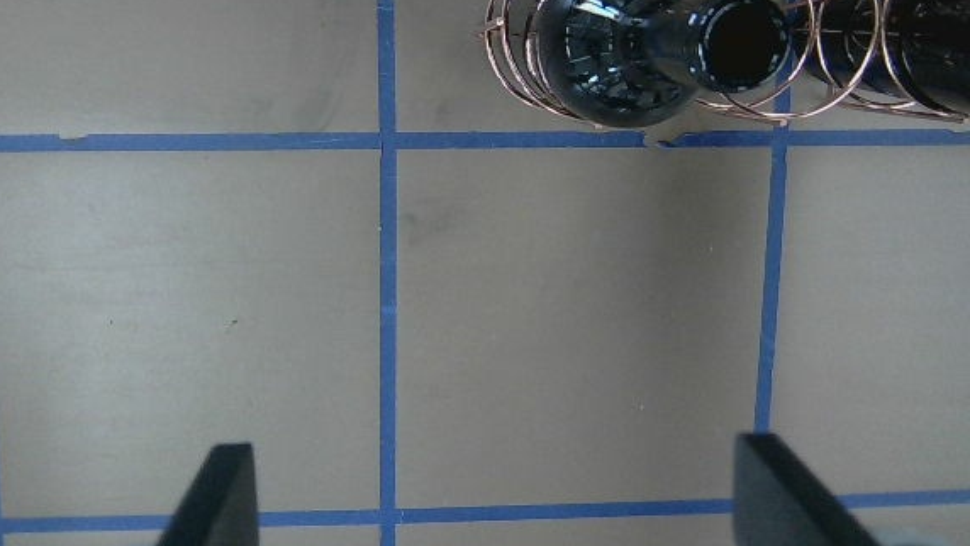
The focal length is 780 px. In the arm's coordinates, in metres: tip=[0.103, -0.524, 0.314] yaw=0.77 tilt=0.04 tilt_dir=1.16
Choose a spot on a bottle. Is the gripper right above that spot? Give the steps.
Bottle: at (628, 31)
Going straight down, the gripper lands at: (433, 223)
Error right in the image ≈ 0.064 m
Error up in the image ≈ 0.096 m
Image right, in the arm's axes = (cos(yaw), sin(yaw)) = (cos(0.77), sin(0.77)) = (0.718, 0.696)
Image up, in the arm's axes = (-sin(yaw), cos(yaw)) = (-0.696, 0.718)
Move = error right · image right + error up · image up = 0.064 · (0.718, 0.696) + 0.096 · (-0.696, 0.718) = (-0.021, 0.113) m
New position = tip + move = (0.103, -0.524) + (-0.021, 0.113) = (0.082, -0.411) m
Distance to move = √((-0.021)² + 0.113²) = 0.115 m
Lined up (within 0.02 m)? 0.115 ≥ 0.02, so no
